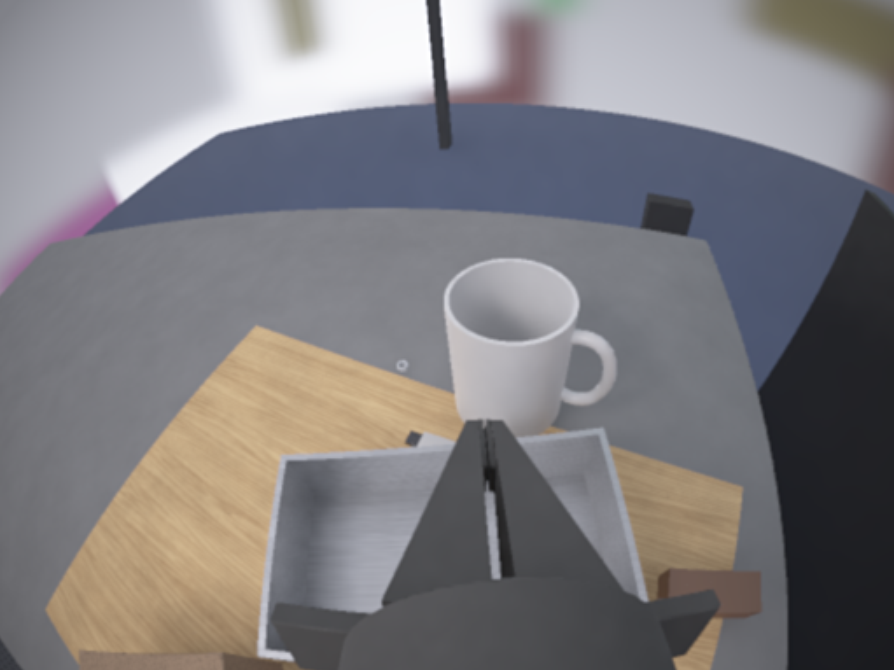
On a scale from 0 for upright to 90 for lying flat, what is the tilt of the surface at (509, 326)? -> roughly 0 deg
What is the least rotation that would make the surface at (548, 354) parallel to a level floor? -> roughly 90 deg
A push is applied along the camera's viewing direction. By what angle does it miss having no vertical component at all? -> roughly 44 deg
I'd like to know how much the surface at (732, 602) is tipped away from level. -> roughly 1 deg
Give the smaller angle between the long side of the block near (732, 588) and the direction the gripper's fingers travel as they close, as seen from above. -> roughly 13 deg
